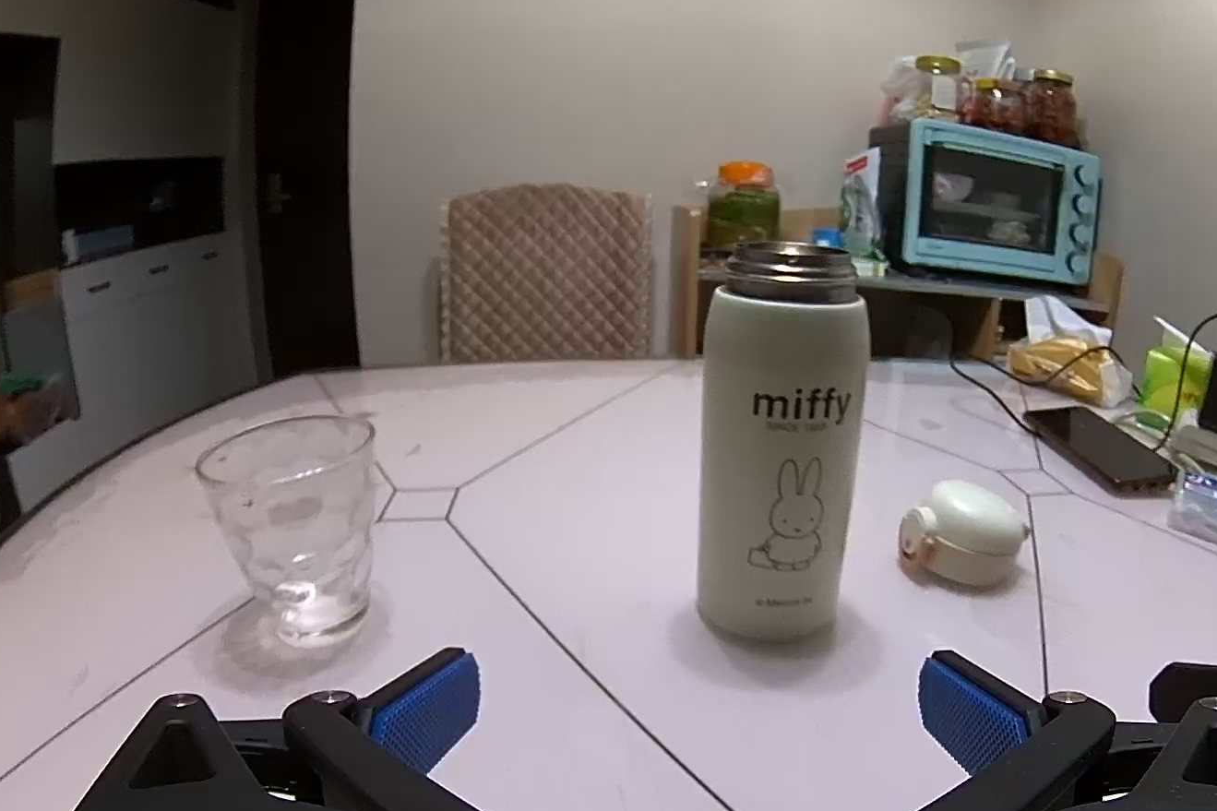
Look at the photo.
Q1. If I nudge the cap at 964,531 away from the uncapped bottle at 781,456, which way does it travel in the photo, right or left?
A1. Right

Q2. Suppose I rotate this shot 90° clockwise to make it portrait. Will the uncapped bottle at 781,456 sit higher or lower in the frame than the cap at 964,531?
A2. Higher

